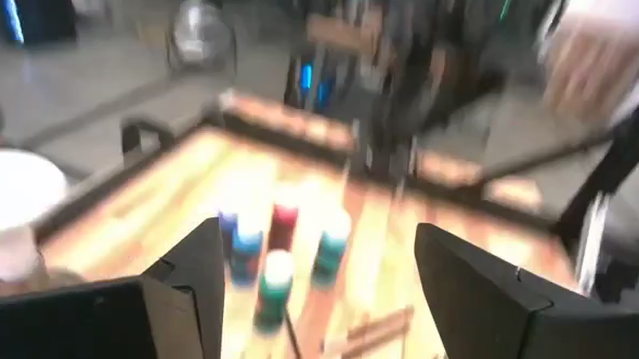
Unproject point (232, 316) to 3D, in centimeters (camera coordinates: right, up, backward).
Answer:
(-9.9, -15.5, -39.7)

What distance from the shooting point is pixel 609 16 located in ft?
11.905

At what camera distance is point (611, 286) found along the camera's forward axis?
0.656 m

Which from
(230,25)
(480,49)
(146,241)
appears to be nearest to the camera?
(480,49)

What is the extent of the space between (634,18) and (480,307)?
492.9cm

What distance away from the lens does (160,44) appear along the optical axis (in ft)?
11.728

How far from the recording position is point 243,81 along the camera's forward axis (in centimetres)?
324.3

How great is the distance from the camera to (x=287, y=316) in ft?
1.352

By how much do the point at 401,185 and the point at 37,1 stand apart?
3506 millimetres

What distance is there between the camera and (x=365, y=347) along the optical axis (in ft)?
1.309

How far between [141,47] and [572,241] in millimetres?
3792

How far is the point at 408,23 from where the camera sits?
339 mm

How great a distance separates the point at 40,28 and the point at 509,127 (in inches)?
174.79

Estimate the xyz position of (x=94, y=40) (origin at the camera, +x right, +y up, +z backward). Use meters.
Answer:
(-2.133, 1.321, -3.295)

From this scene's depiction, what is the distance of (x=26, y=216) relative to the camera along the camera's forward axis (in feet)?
0.823

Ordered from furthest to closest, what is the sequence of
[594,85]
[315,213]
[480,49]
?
1. [594,85]
2. [315,213]
3. [480,49]

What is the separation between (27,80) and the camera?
2451 mm

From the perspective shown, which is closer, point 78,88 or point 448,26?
point 448,26

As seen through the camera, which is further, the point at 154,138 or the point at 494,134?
the point at 494,134

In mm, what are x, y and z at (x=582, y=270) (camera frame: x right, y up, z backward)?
(445, -155, -588)

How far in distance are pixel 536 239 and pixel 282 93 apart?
279.5 cm

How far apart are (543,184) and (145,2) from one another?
4.867 m

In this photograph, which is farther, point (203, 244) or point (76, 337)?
point (203, 244)
